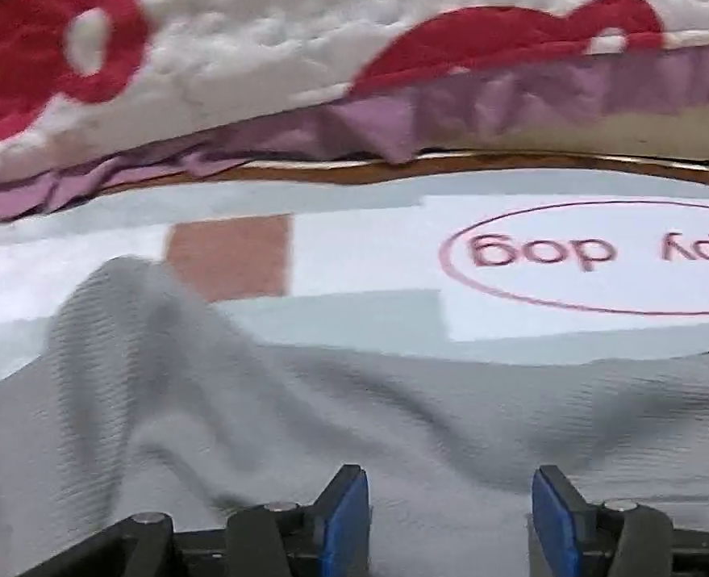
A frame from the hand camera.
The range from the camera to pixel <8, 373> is 25.6 cm.
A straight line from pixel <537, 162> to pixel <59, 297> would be 29.7 cm long.
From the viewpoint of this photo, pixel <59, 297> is 29.0 cm away.
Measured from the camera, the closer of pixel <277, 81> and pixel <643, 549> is pixel <643, 549>.
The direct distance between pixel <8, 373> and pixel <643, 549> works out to 28.0 cm.
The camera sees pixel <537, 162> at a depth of 37.0 cm.
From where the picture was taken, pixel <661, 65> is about 32.1 cm away.
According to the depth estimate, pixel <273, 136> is 36.0 cm from the camera.
